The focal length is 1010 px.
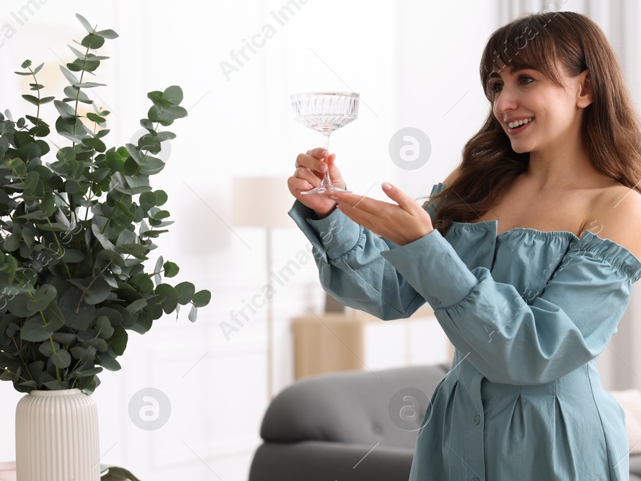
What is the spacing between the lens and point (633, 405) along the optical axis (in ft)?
13.6

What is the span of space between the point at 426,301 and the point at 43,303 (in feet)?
2.04

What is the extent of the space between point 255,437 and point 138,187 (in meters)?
4.31

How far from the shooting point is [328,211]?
1.69 meters

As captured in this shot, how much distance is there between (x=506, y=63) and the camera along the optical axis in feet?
5.66

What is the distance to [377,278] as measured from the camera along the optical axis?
5.80 ft

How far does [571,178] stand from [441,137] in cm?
452

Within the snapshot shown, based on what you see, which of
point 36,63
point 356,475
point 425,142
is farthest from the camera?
point 425,142

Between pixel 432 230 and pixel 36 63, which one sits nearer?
pixel 432 230

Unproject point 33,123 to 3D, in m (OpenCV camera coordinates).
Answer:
(-0.37, -0.15, 1.30)

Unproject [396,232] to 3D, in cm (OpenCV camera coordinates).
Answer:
(11, -1, 148)

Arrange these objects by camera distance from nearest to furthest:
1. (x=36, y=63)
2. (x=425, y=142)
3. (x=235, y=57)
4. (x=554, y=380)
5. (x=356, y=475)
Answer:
1. (x=554, y=380)
2. (x=356, y=475)
3. (x=36, y=63)
4. (x=235, y=57)
5. (x=425, y=142)

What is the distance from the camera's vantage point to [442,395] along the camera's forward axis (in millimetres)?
1720

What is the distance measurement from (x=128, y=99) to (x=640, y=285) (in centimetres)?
290

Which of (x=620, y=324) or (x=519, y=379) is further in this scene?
(x=620, y=324)

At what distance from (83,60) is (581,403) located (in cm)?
92

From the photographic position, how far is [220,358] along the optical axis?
523cm

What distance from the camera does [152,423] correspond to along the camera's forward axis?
189 inches

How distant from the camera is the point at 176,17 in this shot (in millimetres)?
4975

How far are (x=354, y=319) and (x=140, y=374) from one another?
1287 mm

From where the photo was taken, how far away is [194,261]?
200 inches

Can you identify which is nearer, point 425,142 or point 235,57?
point 235,57

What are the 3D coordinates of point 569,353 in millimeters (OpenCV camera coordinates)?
(361, 164, 1480)
